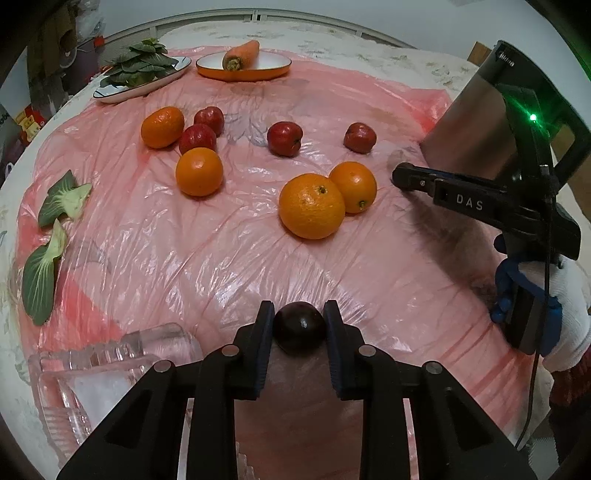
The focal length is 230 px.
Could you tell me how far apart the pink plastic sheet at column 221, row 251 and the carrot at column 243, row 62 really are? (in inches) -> 11.9
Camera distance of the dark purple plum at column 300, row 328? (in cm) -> 10.1
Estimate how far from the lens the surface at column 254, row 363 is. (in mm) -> 73
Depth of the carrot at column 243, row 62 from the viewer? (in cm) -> 24.5
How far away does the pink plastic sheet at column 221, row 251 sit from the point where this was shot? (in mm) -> 136
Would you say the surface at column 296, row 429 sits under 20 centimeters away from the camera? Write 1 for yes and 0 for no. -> 1
